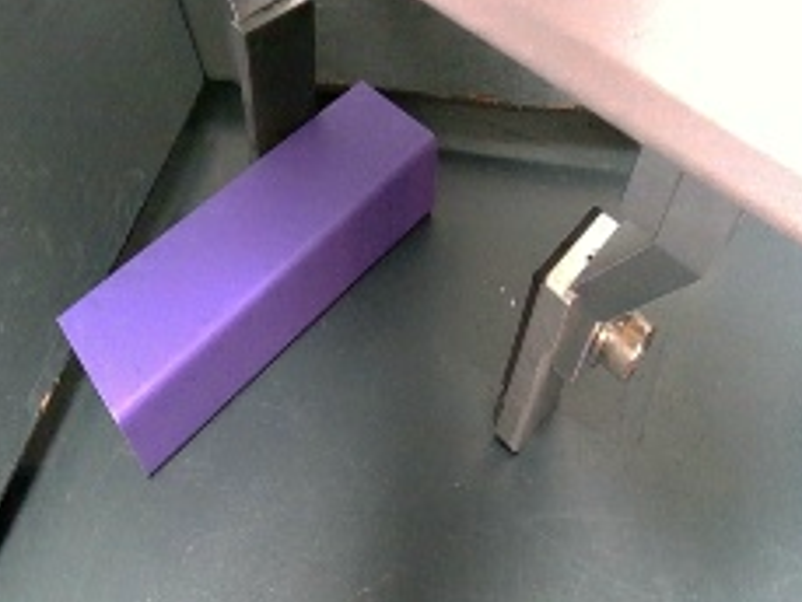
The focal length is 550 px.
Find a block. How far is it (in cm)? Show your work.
Position in the image: (194, 316)
Endpoints: (103, 397), (404, 114)
Apparent size = sqrt((404 - 103)^2 + (397 - 114)^2) = 413 px
True size ≈ 9.9 cm
Distance = focal length * true size / apparent size = 550 * 9.9 / 413 = 13.2 cm
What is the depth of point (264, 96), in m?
0.164
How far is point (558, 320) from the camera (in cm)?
11.1
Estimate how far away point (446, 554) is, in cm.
12.0
